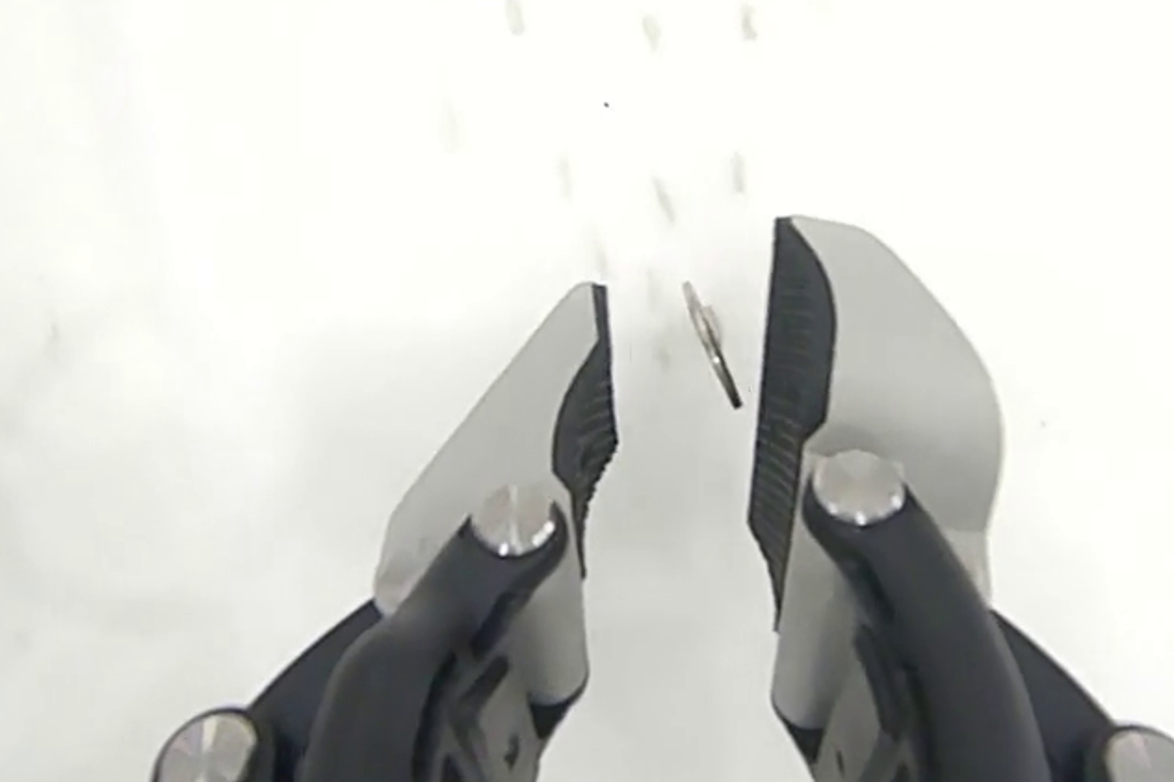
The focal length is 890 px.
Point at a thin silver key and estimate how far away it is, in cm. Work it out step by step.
Location: (708, 342)
Endpoints: (688, 281), (739, 409)
Size in pixels = √((739 - 688)² + (409 - 281)²) = 138 px
Actual size ≈ 2.3 cm
Depth = focal length × actual size / size in pixels = 890 × 2.3 / 138 = 14.8 cm
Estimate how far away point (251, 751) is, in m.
0.066
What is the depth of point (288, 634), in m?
0.153
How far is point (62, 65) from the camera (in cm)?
16.2
